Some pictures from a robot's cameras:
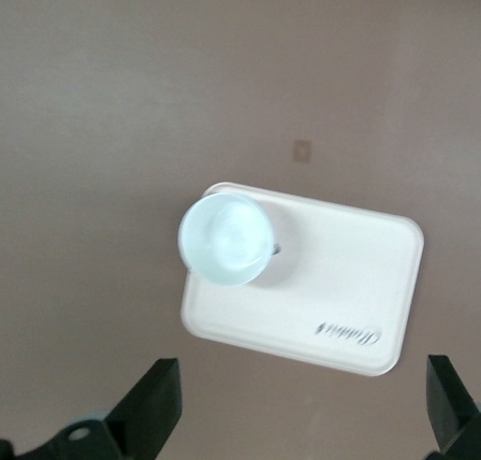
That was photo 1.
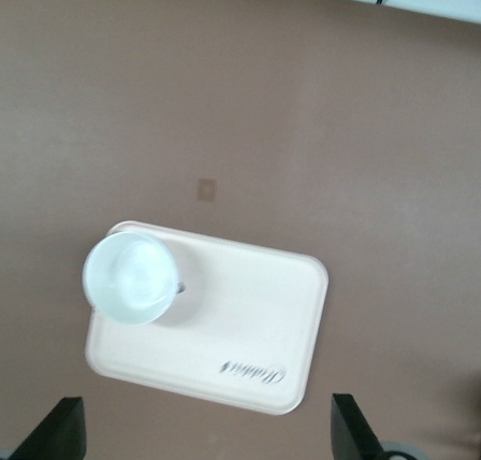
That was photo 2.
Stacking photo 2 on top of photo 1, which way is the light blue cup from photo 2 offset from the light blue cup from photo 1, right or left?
left
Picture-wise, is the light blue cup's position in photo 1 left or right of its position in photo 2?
right
